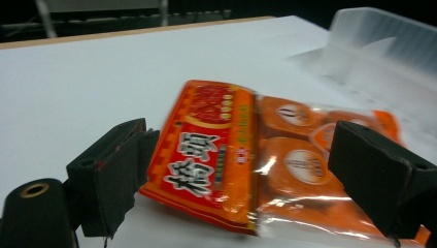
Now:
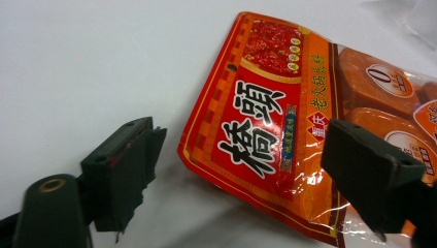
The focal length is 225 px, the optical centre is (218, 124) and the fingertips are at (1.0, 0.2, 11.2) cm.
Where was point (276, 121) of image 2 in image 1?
[212, 156]
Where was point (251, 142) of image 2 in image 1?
[192, 173]
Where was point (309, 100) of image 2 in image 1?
[236, 138]
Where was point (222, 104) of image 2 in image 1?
[170, 151]
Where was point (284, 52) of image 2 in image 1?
[219, 106]
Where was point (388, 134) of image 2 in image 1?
[291, 153]
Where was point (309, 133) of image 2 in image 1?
[235, 162]
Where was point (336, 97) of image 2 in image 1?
[255, 133]
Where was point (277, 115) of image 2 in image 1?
[212, 152]
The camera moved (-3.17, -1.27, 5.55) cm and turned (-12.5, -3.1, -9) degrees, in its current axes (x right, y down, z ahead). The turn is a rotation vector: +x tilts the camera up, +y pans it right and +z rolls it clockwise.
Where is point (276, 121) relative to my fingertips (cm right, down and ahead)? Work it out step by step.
Match in image 1: (212, 156)
Lens distortion: small
With the camera's turn undone = (212, 156) rotated by (12.5, 3.1, 9) degrees = (223, 106)
Parallax in x = 223 - 276 = -53 px
Pixels from centre = 223 - 218 = 5 px
Depth = (focal length * move right - pixels from centre * move ahead) / parallax = (225 * (-3.17) - 5 * 5.55) / (-53) = (-713.25 - 27.75) / (-53) = -741 / (-53) = 14.0 cm
Right of the camera = (x - centre x) * depth / focal length = (276 - 218) * 14.0 / 225 = 3.6 cm
Down from the camera = (y - centre y) * depth / focal length = (121 - 124) * 14.0 / 225 = -0.2 cm
Offset = (right, down, depth) - fingertips = (3.6, -0.2, 14.0) - (1.0, 0.2, 11.2) = (2.6, -0.4, 2.8) cm
Between the fingers? no
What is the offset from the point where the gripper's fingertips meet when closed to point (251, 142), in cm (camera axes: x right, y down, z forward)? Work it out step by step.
Match in image 1: (192, 173)
Lens distortion: small
With the camera's turn undone = (192, 173) rotated by (12.5, 3.1, 9) degrees = (201, 120)
Parallax in x = 201 - 251 = -50 px
Pixels from centre = 201 - 218 = -17 px
Depth = (focal length * move right - pixels from centre * move ahead) / parallax = (225 * (-3.17) - (-17) * 5.55) / (-50) = (-713.25 - (-94.35)) / (-50) = -618.9 / (-50) = 12.4 cm
Right of the camera = (x - centre x) * depth / focal length = (251 - 218) * 12.4 / 225 = 1.8 cm
Down from the camera = (y - centre y) * depth / focal length = (142 - 124) * 12.4 / 225 = 1.0 cm
Offset = (right, down, depth) - fingertips = (1.8, 1.0, 12.4) - (1.0, 0.2, 11.2) = (0.8, 0.8, 1.2) cm
Between the fingers? maybe
